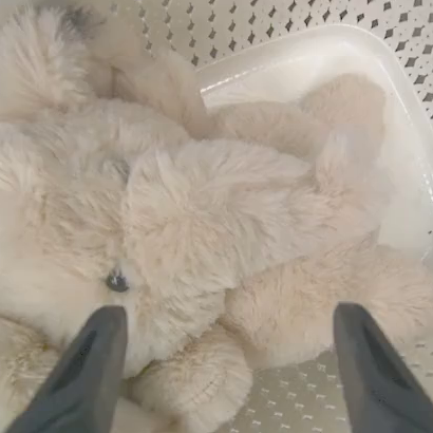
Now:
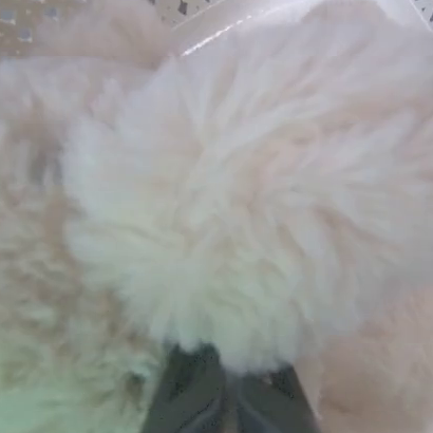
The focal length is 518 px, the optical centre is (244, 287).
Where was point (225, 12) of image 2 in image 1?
[261, 54]
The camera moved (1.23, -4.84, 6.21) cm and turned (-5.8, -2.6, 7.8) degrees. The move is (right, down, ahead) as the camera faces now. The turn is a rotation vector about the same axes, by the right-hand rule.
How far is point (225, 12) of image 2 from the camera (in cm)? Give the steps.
Same point in image 1: (261, 54)
Lens distortion: small
Corrected for the turn = (261, 54) rotated by (5.8, 2.6, -7.8) degrees = (249, -14)
Parallax in y = -14 - 12 = -26 px
Pixels from centre = -14 - 287 = -301 px
Depth = (focal length * move down - pixels from centre * move ahead) / parallax = (518 * (-4.84) - (-301) * 6.21) / (-26) = (-2507.12 - (-1869.21)) / (-26) = -637.91 / (-26) = 24.5 cm
